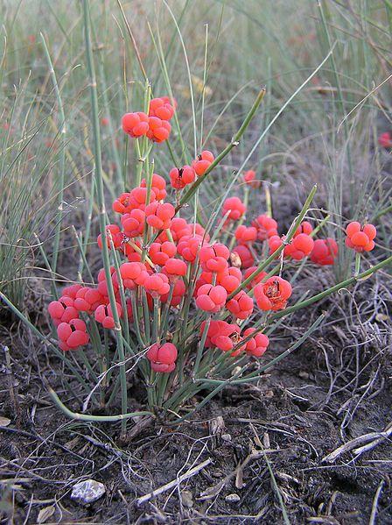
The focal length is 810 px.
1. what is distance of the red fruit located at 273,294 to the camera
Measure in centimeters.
17.9 cm
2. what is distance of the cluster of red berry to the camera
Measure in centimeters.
18.3 cm
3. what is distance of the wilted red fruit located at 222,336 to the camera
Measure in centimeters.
18.6 cm
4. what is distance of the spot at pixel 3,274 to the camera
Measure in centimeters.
22.1 cm
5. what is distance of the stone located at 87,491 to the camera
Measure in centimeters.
18.6 cm
